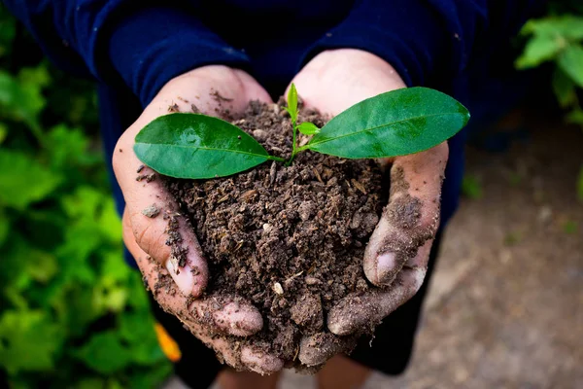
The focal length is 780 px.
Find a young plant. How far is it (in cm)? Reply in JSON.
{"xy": [335, 137], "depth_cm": 37.4}
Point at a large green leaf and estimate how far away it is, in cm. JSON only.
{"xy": [393, 124], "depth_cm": 37.1}
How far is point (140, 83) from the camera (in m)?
0.421
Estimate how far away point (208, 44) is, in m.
0.425
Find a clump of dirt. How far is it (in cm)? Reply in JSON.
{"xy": [285, 230], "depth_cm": 36.8}
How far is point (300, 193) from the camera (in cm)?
37.6
